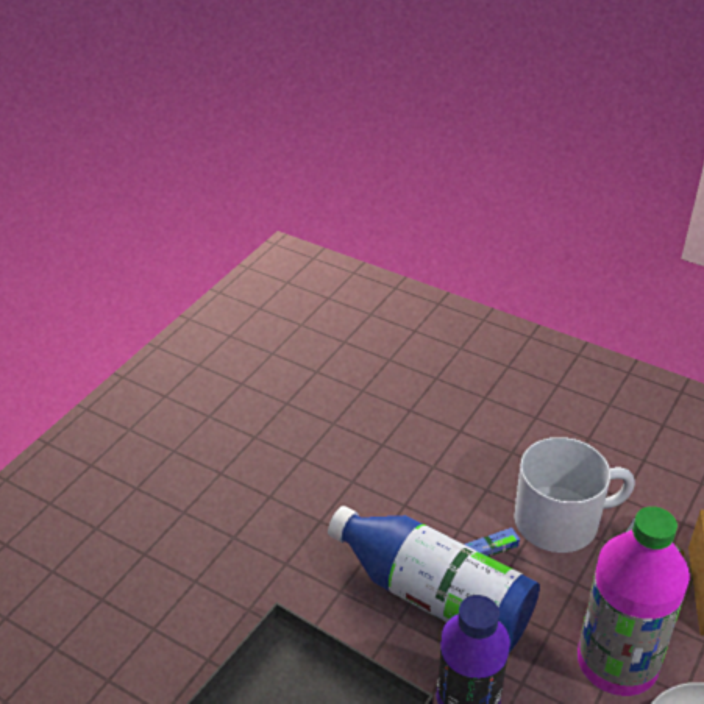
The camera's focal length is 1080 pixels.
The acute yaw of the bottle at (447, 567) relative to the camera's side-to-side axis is 34°.
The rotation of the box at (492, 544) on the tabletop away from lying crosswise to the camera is 23°.
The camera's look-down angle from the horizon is 41°.
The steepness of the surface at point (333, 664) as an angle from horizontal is 0°.
